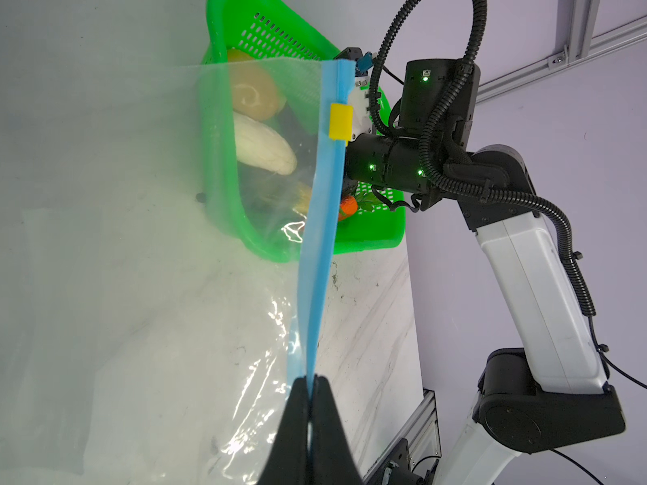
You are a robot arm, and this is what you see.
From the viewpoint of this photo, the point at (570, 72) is 61 cm away.
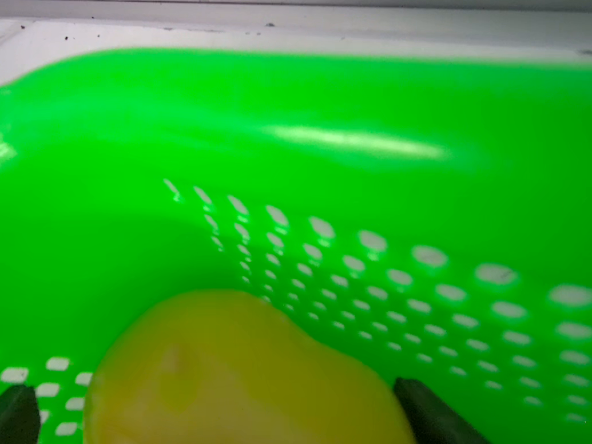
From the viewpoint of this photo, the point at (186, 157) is 6 cm away.
